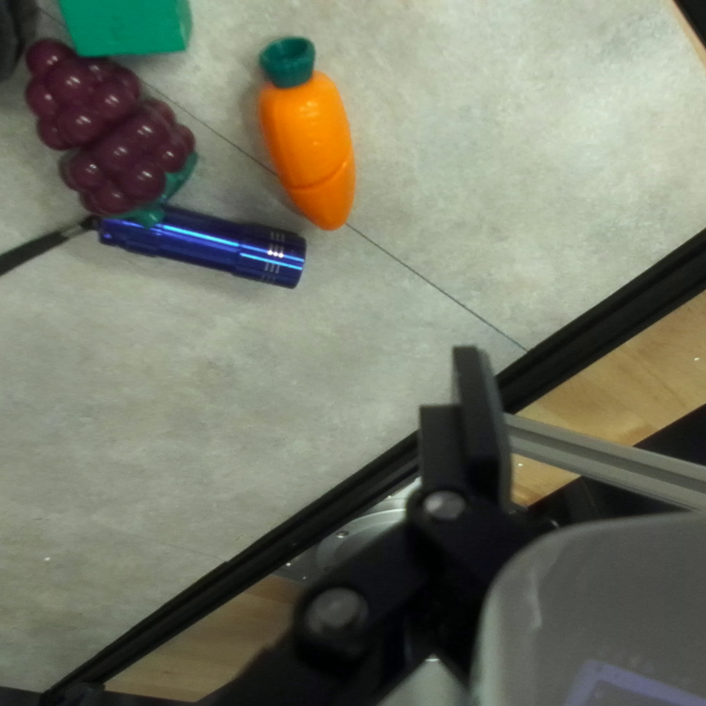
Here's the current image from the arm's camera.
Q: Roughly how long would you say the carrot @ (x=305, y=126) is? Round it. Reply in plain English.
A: Tip to tip, the carrot @ (x=305, y=126) measures about 8 centimeters.
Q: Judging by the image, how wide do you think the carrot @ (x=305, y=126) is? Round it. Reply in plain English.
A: Width-wise, the carrot @ (x=305, y=126) comes in at 3 centimeters.
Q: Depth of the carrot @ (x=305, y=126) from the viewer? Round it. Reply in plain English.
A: Measured from the camera, the carrot @ (x=305, y=126) is 27 centimeters away.
